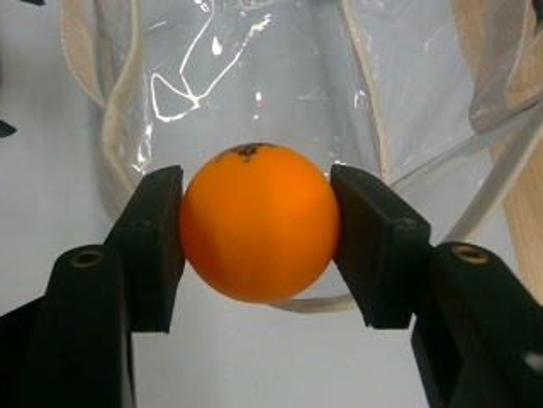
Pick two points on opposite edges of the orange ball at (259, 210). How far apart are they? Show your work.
Actual size ≈ 4.2 cm
Opposite edges: (259, 143), (259, 301)
Size in pixels = 301 - 143 = 158 px
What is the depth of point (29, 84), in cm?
34.8
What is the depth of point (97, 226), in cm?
32.9
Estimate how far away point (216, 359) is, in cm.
31.4
